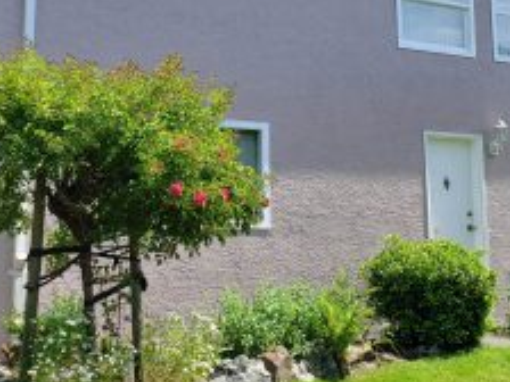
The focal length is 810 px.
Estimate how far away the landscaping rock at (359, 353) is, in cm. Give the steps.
Edges: (346, 360), (377, 352)
Actual size ≈ 34.0 cm
Size in pixels = √((377 − 346)² + (360 − 352)²) = 32 px
Depth = focal length × actual size / size in pixels = 810 × 34.0 / 32 = 860.6 cm
